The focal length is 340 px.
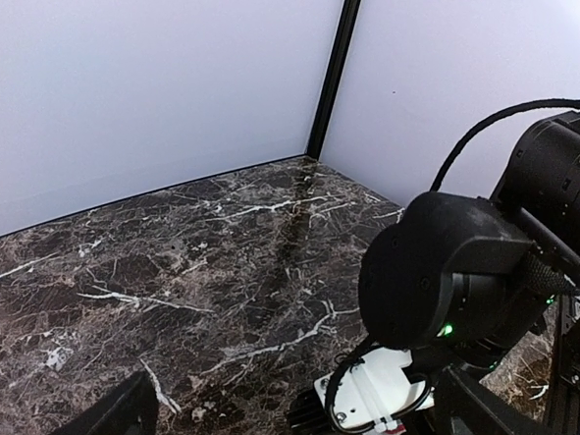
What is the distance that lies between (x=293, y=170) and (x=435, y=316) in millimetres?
678

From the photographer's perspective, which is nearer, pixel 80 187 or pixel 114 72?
pixel 114 72

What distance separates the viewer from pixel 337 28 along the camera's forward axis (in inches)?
30.06

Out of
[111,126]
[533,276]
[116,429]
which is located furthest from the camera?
[111,126]

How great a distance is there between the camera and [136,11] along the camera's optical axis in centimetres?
40.8

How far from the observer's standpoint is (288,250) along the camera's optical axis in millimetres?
513

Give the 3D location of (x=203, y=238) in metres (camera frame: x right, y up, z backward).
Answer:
(-0.129, -0.031, -0.494)

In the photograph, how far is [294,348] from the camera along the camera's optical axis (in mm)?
363

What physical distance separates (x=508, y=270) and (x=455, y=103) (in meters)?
0.652

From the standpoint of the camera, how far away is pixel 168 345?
32.6 centimetres

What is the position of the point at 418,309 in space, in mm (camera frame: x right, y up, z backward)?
(53, -38, -128)

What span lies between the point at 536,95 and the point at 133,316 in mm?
791

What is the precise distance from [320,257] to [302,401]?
13.19 inches

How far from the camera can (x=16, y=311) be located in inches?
11.44

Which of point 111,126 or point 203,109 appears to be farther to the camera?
point 203,109

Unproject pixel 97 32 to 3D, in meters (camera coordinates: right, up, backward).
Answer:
(-0.278, 0.266, -0.381)

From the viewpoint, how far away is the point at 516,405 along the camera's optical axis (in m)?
0.321

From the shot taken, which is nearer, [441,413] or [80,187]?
[441,413]

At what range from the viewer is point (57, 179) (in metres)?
0.445

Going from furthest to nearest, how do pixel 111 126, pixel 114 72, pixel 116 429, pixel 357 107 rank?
pixel 357 107, pixel 111 126, pixel 114 72, pixel 116 429

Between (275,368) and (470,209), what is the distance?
0.912 ft

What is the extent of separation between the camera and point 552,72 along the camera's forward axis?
1.605 ft

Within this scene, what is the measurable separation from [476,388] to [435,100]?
74.3 centimetres
